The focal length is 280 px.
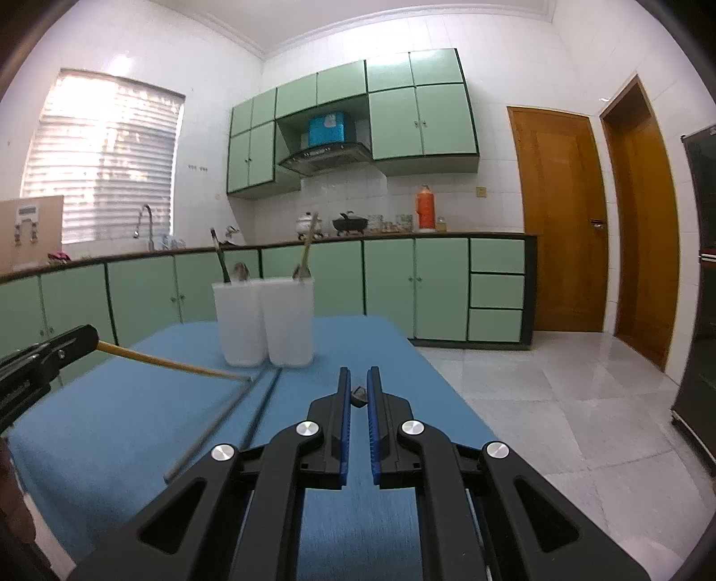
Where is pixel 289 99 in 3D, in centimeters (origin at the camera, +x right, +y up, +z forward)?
(-63.3, 190.8, 196.5)

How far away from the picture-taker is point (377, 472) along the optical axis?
6.1cm

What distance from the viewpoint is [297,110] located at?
6.437 ft

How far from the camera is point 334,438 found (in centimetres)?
7.4

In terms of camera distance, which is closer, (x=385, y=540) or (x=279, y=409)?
(x=385, y=540)

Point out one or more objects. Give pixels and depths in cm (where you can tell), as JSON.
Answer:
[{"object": "dark grey chopstick", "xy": [359, 395]}, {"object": "blue tabletop", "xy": [134, 402], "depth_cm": 23.9}]

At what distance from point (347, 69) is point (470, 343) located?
96.60 inches

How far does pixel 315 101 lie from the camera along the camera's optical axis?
1.889m

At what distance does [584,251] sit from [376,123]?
204.6 cm

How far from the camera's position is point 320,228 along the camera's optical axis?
2.303m

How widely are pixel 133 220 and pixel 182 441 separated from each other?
216.2 centimetres

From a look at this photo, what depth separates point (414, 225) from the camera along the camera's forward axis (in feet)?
6.324

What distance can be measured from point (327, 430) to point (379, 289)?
1849 mm

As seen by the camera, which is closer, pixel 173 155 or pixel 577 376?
pixel 577 376

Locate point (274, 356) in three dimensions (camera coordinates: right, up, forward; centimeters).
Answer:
(-12.0, -7.4, 37.6)

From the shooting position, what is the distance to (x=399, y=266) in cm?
183.1

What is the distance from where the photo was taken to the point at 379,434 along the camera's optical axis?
0.248ft
